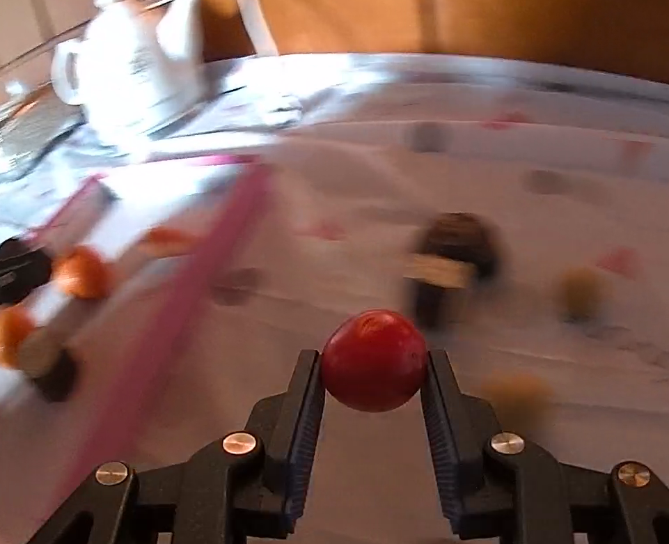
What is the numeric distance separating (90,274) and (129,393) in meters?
0.105

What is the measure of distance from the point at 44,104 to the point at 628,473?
78.9cm

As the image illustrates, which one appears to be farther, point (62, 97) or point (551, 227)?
point (62, 97)

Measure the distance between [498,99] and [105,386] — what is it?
0.394m

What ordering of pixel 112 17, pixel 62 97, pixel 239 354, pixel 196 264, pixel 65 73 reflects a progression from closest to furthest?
pixel 239 354
pixel 196 264
pixel 112 17
pixel 65 73
pixel 62 97

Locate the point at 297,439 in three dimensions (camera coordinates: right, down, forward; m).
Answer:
(-0.008, 0.035, 0.084)

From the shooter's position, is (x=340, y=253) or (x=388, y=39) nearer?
(x=340, y=253)

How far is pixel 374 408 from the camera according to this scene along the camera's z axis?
113mm

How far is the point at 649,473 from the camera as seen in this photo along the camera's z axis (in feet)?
0.197

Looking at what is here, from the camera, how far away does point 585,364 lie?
17.6 centimetres

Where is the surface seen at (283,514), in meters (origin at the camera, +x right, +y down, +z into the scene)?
(-0.010, 0.044, 0.068)

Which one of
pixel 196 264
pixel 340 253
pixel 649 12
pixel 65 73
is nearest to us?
pixel 196 264

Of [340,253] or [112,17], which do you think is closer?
[340,253]

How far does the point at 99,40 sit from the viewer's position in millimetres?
393

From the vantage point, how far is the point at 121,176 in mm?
352

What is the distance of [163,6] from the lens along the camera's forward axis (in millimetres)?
497

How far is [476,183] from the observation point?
0.931 ft

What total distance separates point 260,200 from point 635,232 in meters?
0.258

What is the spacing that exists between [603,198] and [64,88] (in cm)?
63.6

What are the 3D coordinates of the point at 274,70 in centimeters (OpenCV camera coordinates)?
(-7.6, -24.2, 47.5)

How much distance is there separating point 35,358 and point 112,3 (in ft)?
1.393

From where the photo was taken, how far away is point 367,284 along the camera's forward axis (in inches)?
9.34

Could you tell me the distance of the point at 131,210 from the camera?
1.131 feet
